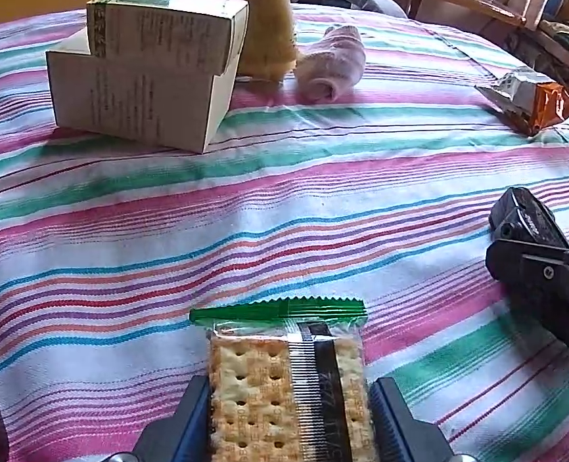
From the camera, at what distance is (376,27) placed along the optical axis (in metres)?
0.441

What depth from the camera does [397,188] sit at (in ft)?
0.708

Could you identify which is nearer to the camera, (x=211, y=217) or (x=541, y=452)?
(x=541, y=452)

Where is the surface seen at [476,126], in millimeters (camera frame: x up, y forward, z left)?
(92, 305, -160)

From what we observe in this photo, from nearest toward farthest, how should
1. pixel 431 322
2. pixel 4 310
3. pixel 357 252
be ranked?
pixel 4 310 < pixel 431 322 < pixel 357 252

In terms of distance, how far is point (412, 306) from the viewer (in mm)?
157

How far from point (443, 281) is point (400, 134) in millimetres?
128

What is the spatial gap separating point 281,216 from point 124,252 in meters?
0.070

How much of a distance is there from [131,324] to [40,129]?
0.491 feet

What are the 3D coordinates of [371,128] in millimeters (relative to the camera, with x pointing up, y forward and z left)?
(69, 260, -57)

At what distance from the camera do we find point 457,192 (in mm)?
227

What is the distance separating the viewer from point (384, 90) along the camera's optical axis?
1.017ft

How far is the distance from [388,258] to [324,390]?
3.31 inches

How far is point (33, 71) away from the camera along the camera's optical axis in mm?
250

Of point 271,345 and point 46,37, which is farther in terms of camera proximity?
point 46,37

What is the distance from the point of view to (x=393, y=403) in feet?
0.317

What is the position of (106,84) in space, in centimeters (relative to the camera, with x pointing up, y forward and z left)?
(7.6, 18.2, 8.9)

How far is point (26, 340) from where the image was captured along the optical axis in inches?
4.57

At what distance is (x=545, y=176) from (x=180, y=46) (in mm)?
282

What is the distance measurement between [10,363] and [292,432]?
9.8cm

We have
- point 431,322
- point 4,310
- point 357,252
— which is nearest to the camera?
point 4,310

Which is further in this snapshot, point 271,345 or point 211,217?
point 211,217

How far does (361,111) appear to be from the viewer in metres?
0.275
